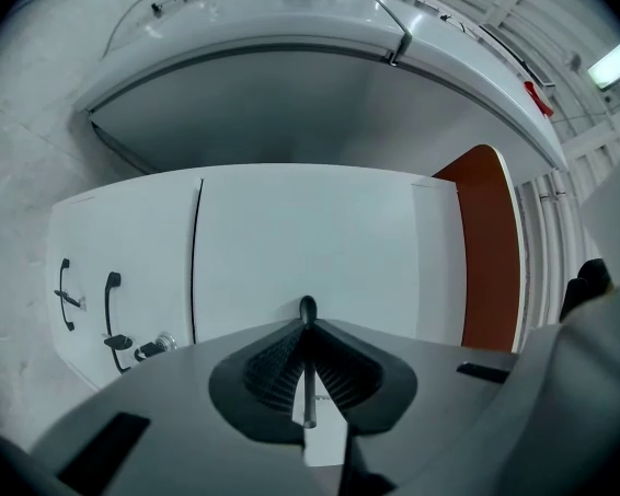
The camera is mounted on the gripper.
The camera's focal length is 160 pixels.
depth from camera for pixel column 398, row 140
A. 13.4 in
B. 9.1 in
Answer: A
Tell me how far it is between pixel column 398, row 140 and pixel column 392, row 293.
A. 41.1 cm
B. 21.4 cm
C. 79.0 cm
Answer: A
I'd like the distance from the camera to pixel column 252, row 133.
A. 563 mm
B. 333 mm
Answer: B
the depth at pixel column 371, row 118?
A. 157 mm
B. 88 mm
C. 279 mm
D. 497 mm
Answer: C
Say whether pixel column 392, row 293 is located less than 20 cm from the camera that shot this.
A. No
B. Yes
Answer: B
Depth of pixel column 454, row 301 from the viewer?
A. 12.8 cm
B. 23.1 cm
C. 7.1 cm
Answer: A
